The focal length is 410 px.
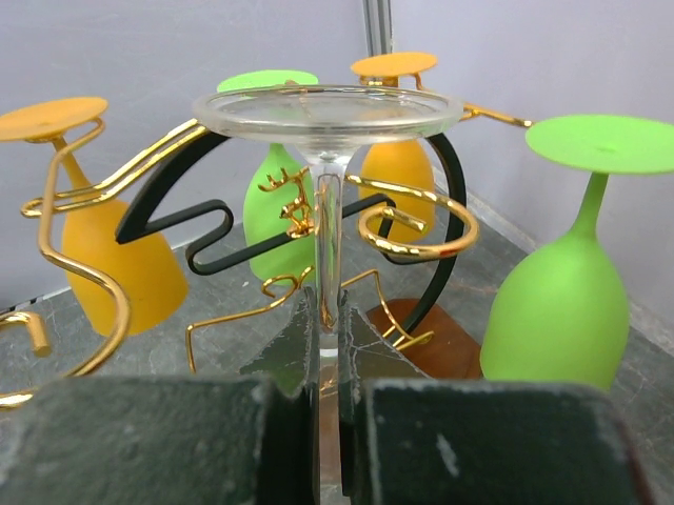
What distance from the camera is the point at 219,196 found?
0.703 metres

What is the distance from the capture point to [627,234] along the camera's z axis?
1.248ft

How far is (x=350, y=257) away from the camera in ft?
1.820

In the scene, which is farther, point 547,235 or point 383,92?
point 547,235

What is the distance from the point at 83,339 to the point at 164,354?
12.6 centimetres

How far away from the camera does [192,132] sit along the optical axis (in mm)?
199

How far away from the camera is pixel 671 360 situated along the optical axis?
14.61 inches

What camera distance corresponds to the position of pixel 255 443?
3.1 cm

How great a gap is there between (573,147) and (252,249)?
185 millimetres

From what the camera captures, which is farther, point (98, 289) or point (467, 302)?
point (467, 302)

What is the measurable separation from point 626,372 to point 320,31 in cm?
60.0

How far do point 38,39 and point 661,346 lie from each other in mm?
766

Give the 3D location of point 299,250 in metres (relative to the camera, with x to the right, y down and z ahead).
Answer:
(-0.028, -0.002, 0.313)

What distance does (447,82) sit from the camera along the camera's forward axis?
562mm

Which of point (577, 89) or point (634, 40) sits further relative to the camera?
point (577, 89)

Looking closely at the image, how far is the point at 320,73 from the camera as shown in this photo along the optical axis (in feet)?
2.198

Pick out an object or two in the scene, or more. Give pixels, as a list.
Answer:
- clear wine glass (329, 112)

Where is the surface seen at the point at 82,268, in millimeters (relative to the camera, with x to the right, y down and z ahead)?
(-94, 6, 150)
